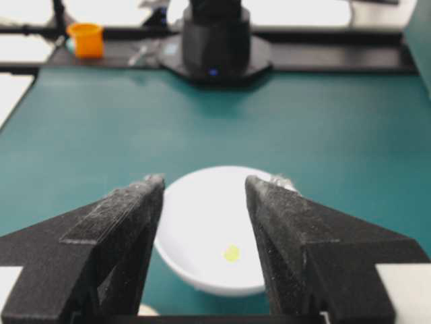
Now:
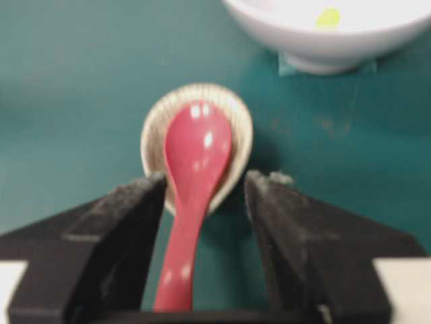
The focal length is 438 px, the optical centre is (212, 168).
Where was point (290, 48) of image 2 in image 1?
[197, 288]
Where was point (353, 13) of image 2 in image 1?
[251, 248]
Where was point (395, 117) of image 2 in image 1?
out of view
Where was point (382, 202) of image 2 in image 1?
out of view
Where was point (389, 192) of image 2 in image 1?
out of view
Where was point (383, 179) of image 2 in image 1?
out of view
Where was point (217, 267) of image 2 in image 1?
out of view
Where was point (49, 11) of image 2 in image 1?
[35, 215]
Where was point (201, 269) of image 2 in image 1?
out of view
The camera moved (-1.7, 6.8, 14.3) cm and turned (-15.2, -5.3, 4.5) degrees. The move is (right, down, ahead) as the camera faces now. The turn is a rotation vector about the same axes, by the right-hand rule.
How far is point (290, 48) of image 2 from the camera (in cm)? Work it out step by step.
In image 1: (197, 288)
Lens distortion: small
With the camera's turn undone = (197, 288) rotated by (15.2, 5.3, -4.5) degrees = (242, 168)
Parallax in y = 168 - 48 = 120 px
Pixels from centre = 168 - 168 = 0 px
Depth = (focal length * move down - pixels from centre * move ahead) / parallax = (438 * 6.8 - 0 * 14.3) / 120 = (2978.4 - 0) / 120 = 2978.4 / 120 = 24.8 cm
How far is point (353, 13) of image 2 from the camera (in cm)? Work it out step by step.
In image 1: (251, 248)
Lens distortion: small
With the camera's turn undone = (251, 248) rotated by (15.2, 5.3, -4.5) degrees = (293, 126)
Parallax in y = 126 - 13 = 113 px
Pixels from centre = 126 - 168 = -42 px
Depth = (focal length * move down - pixels from centre * move ahead) / parallax = (438 * 6.8 - (-42) * 14.3) / 113 = (2978.4 - (-600.6)) / 113 = 3579 / 113 = 31.7 cm
